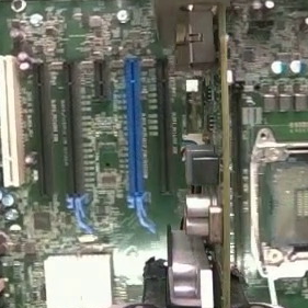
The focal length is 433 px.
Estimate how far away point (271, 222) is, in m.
0.29
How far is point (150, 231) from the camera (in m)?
0.30
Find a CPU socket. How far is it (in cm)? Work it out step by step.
Position in the image: (306, 197)
Opposite edges: (307, 142), (307, 272)
Span in pixels = 272 − 142 = 130 px
Actual span ≈ 8.7 cm
Depth = focal length × actual span ÷ span in pixels = 433 × 8.7 ÷ 130 = 29.0 cm
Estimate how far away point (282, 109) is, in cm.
28.6
